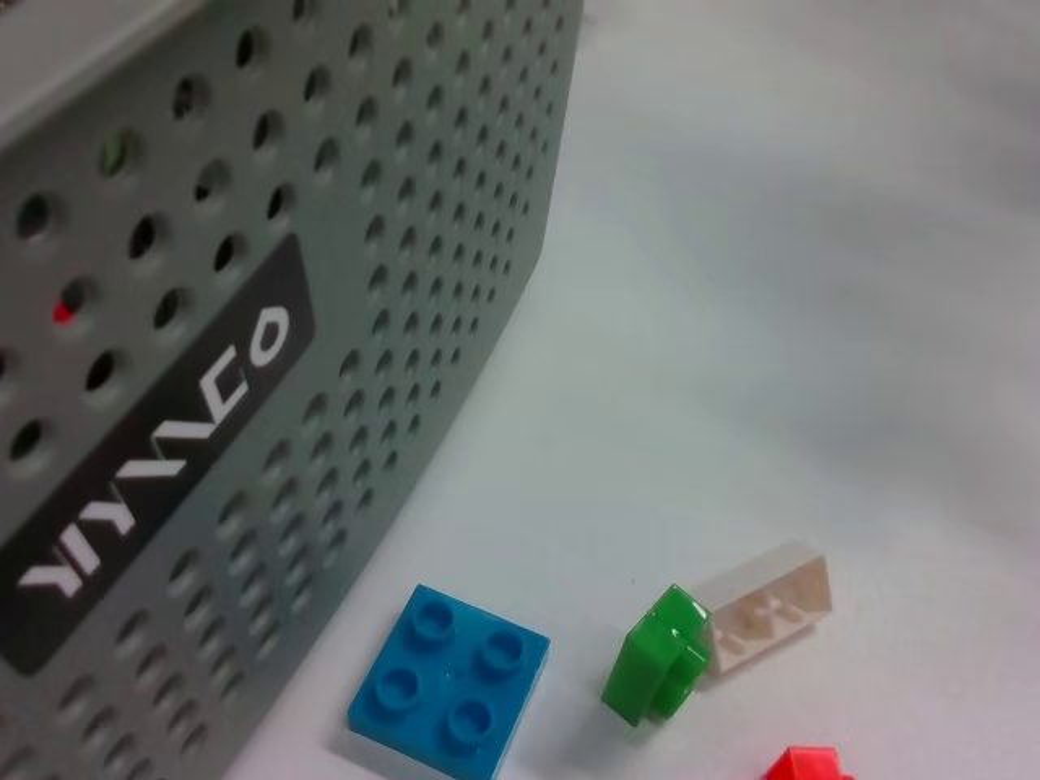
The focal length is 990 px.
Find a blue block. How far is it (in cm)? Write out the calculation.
Position in the image: (450, 673)
Edge pixels: (378, 655), (521, 716)
Apparent size = √((521 - 378)² + (716 - 655)²) = 155 px
Real size ≈ 3.1 cm
Distance = focal length · real size / apparent size = 990 · 3.1 / 155 = 19.8 cm
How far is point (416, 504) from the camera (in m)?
0.236
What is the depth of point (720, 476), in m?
0.246
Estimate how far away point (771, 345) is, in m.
0.274
